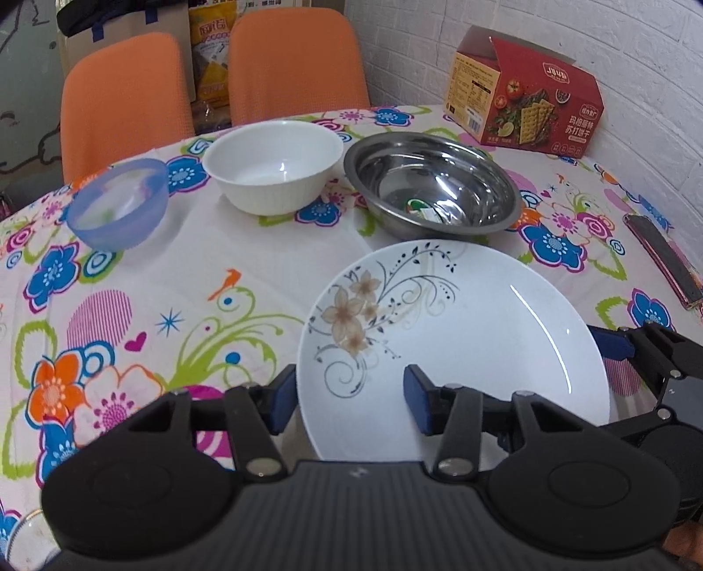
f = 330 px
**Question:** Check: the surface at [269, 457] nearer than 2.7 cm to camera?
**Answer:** No

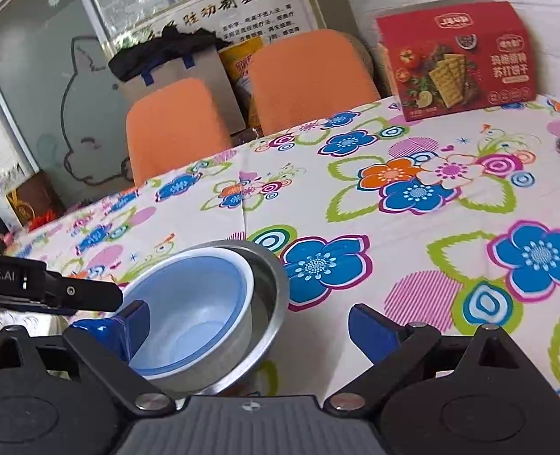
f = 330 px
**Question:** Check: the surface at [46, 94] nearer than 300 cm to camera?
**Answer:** Yes

